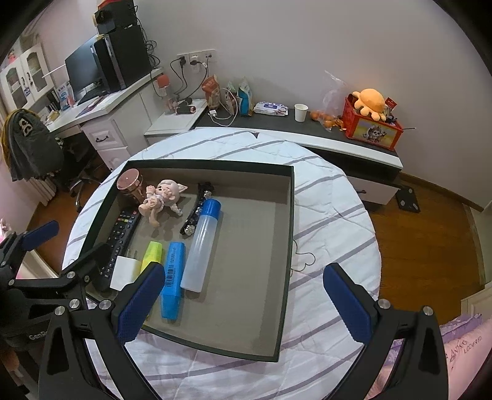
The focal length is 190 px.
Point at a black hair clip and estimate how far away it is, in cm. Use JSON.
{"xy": [197, 212], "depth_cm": 26.1}
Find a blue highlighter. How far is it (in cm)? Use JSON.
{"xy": [173, 278], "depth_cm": 21.1}
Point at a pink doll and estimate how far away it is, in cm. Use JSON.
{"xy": [160, 200], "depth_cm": 24.5}
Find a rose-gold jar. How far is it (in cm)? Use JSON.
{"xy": [131, 185], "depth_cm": 25.5}
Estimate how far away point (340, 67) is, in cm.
69.2
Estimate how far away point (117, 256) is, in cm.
22.8
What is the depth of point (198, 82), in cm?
95.3
